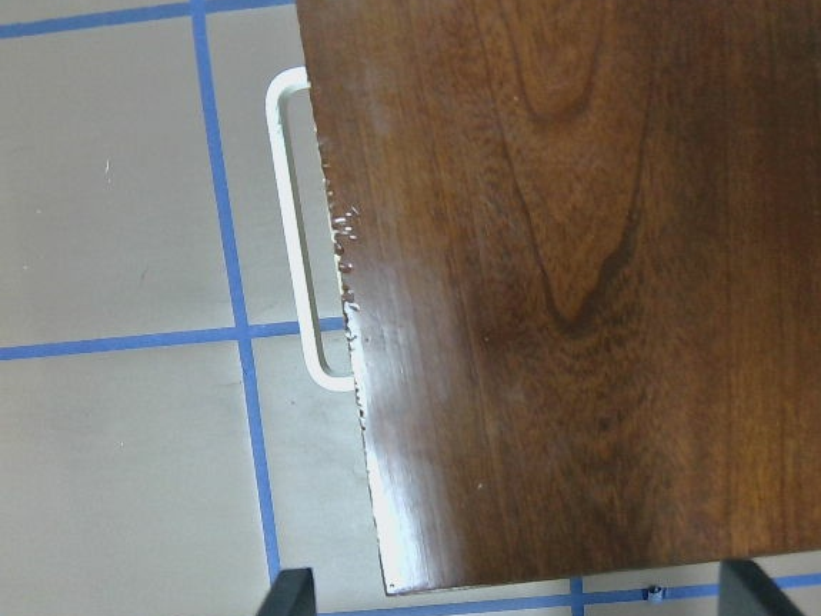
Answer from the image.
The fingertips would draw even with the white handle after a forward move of 19.3cm.
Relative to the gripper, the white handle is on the left.
